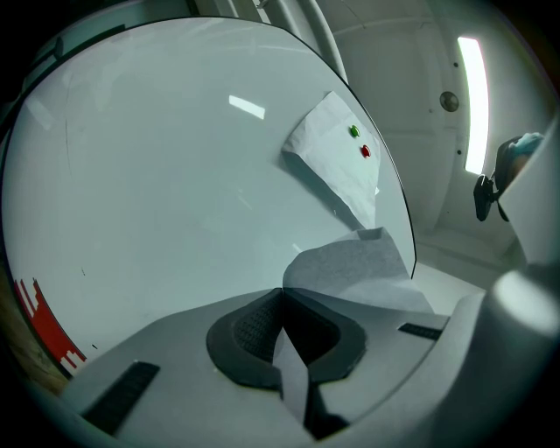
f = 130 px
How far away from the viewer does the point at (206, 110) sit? about 10.7 centimeters
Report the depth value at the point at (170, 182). about 9.1 centimeters
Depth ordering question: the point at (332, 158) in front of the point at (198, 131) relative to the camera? no
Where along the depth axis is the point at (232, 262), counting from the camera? about 11.1 centimeters
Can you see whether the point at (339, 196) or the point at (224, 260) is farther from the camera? the point at (339, 196)
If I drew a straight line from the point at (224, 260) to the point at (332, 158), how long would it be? about 19.2 centimeters
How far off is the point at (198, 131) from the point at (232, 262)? about 13.3 centimeters
